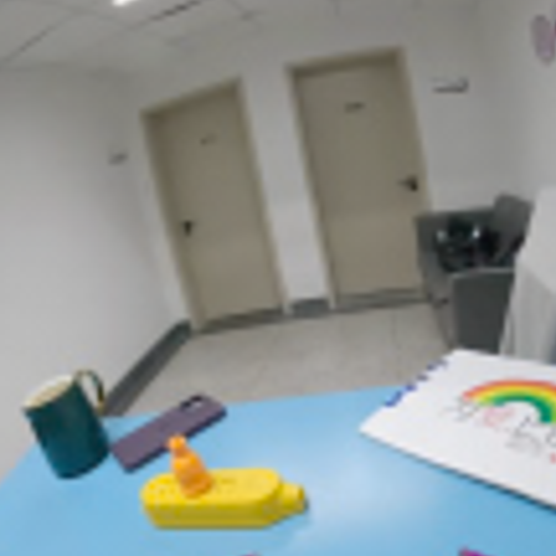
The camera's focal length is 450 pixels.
What depth would a depth sensor at the camera report for the dark teal mug seen at (69, 424), in metres?
Answer:
It's about 0.52 metres away.
Does the gap between the lens and point (285, 141) exceed 2 metres? Write 1 for yes and 0 for no.
Answer:
1
Give the depth of point (162, 517) relative to the camera. (in metres)
Answer:
0.39 metres, roughly.
